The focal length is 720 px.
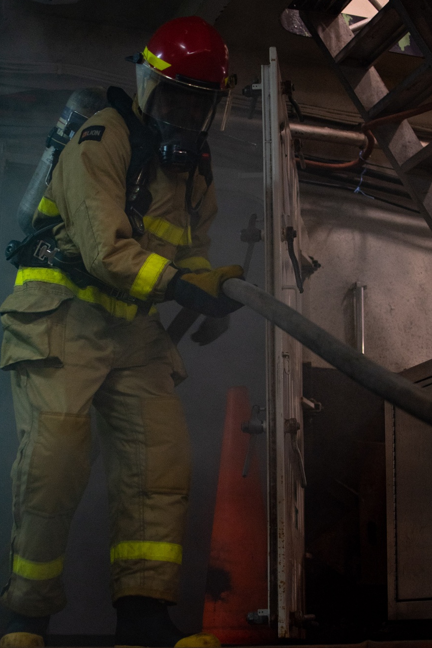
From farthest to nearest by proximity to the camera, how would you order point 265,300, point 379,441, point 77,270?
point 379,441 → point 77,270 → point 265,300

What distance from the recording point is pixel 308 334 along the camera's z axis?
176cm

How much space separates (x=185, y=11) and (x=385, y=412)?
2183 mm

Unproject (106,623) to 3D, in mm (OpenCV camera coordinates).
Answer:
(-513, 1396, 3336)

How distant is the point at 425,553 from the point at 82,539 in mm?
1655

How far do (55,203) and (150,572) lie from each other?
1321 millimetres

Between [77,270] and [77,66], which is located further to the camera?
[77,66]

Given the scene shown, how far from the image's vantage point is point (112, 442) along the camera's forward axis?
263 cm

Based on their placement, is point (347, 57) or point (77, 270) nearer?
point (77, 270)

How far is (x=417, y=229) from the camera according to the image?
422 centimetres

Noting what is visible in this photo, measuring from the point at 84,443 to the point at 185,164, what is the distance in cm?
104

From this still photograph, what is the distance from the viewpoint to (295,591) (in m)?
2.50

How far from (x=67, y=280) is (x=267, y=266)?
707mm

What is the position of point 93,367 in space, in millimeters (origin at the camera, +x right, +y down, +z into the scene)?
(-428, 153, 2511)

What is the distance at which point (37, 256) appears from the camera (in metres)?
2.58

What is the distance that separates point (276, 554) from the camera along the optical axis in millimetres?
2241

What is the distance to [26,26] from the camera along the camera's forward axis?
3673mm

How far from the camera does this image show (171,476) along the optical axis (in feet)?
8.15

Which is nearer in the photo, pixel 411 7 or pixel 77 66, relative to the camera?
pixel 411 7

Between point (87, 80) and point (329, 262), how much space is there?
1605 millimetres

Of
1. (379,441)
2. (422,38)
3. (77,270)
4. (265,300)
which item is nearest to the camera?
(265,300)

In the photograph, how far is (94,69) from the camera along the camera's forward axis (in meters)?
3.70

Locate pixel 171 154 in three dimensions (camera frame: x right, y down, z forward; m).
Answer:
(-0.16, -0.60, 2.56)
